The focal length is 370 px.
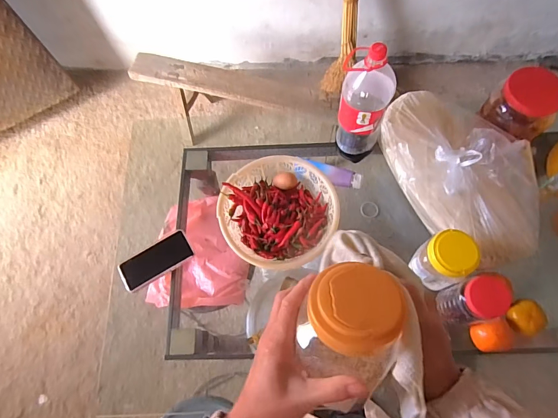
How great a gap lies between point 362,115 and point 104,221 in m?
1.210

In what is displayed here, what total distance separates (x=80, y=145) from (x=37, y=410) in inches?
41.95

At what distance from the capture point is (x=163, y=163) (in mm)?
1621

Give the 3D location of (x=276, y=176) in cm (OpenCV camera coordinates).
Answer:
(-0.7, -7.6, 86.5)

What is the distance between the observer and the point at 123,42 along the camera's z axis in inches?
67.39

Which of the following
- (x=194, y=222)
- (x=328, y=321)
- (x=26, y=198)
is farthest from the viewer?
(x=26, y=198)

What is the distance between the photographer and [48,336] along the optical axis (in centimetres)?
134.0

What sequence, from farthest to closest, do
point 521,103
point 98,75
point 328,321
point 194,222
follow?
point 98,75
point 194,222
point 521,103
point 328,321

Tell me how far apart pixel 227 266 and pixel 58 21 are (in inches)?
59.04

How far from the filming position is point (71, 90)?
166.8 centimetres

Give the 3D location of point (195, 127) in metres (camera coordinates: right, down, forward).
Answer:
(-0.380, -0.373, 1.684)

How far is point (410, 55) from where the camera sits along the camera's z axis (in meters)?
1.734

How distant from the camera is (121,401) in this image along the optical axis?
125.7 cm

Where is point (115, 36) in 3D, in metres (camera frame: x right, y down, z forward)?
(-0.746, -0.788, 1.691)

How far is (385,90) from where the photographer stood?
28.45 inches

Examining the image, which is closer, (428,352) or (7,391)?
(428,352)

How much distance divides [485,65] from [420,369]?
6.178ft

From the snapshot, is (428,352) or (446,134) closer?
(428,352)

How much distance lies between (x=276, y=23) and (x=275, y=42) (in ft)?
0.330

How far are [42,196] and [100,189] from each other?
0.239m

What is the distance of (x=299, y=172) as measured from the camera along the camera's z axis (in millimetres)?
866

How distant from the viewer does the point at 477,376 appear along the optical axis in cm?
126.5
